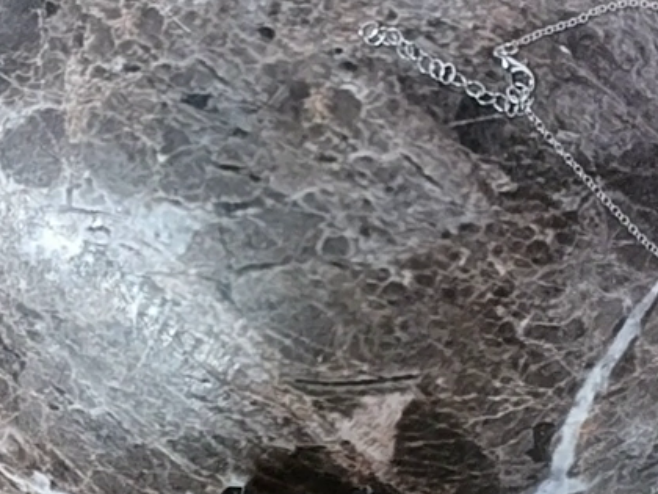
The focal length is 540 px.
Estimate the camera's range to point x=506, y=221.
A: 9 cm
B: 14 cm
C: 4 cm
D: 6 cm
A
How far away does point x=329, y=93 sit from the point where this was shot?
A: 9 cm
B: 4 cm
A
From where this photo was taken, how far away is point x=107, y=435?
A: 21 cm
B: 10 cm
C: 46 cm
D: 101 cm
B
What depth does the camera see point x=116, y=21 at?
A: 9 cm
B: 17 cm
A
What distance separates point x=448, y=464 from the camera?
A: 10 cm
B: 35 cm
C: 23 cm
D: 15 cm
A
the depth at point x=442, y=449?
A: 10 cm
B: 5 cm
A
